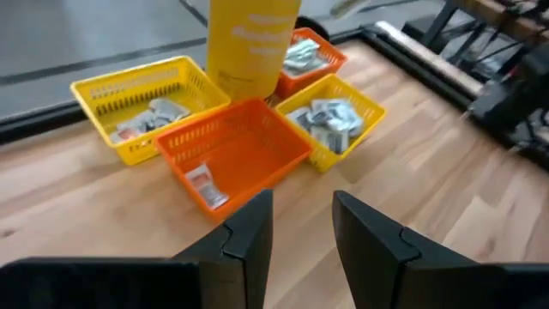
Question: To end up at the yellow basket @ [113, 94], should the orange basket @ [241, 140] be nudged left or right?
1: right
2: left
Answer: 2

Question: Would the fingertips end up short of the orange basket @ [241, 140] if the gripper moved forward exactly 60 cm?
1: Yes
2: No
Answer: 2

